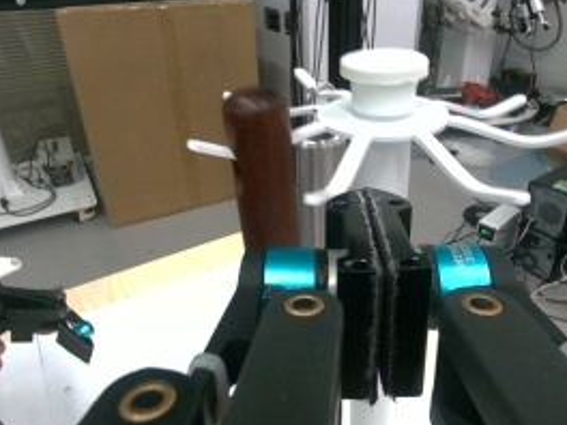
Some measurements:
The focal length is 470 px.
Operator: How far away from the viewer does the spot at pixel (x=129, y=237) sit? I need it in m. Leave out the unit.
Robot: 2.042
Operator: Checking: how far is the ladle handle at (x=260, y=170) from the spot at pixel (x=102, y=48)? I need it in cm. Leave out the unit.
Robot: 186.0
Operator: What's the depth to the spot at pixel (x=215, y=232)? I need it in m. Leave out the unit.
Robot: 2.045
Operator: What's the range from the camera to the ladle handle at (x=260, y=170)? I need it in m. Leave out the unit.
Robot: 0.131
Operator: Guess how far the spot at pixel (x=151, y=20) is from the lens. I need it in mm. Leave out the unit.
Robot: 1790
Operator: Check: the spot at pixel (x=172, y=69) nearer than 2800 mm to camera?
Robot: yes
